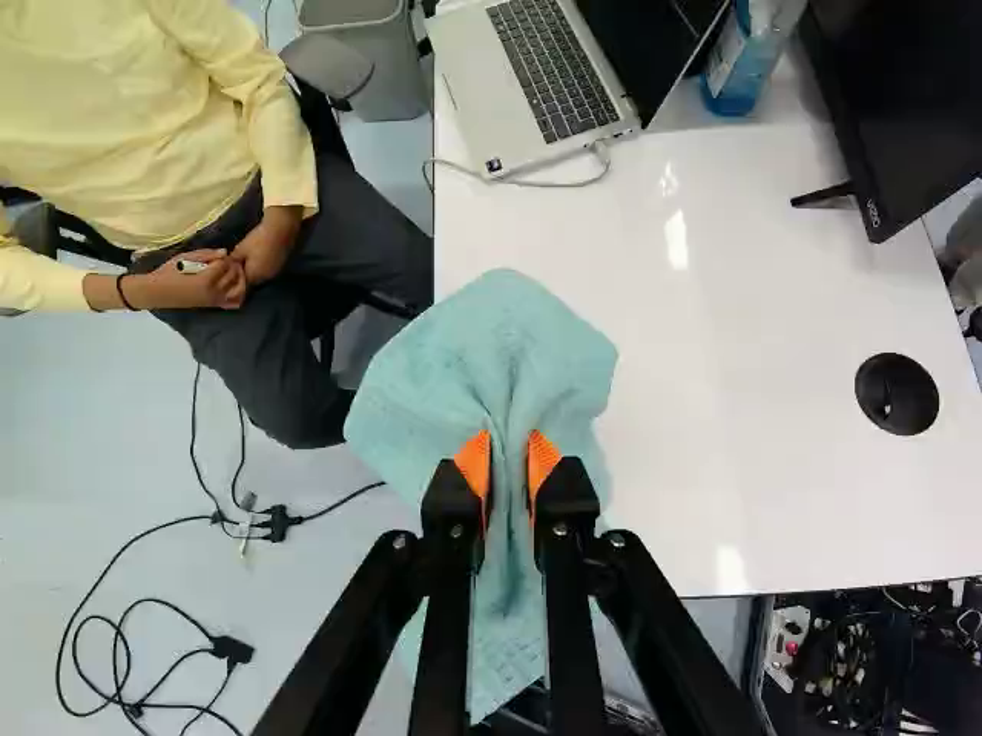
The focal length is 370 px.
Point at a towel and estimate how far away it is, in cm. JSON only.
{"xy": [500, 345], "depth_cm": 20.0}
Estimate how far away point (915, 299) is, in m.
0.403
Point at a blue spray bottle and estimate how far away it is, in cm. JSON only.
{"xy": [740, 63], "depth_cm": 42.1}
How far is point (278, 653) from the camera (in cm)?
109.0
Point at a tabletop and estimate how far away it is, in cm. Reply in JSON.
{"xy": [720, 354], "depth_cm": 40.5}
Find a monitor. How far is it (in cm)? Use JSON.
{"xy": [906, 92], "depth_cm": 33.2}
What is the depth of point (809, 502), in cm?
35.9
